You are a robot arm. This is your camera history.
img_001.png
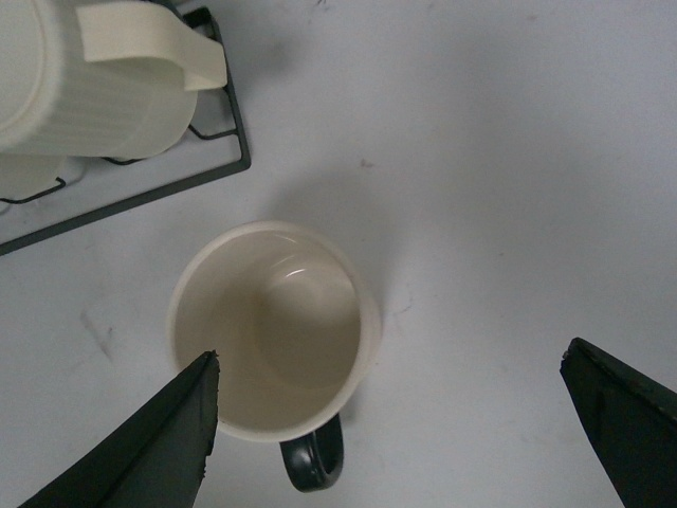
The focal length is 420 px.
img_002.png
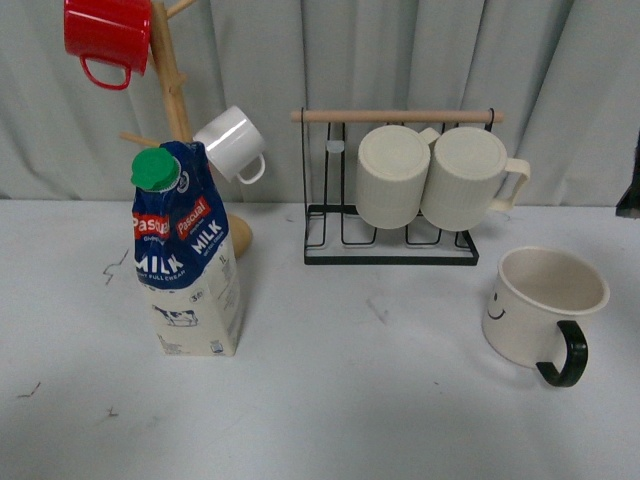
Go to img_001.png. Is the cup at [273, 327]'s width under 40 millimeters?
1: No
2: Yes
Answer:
1: No
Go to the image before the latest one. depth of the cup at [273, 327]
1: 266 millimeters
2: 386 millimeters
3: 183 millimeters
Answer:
1: 266 millimeters
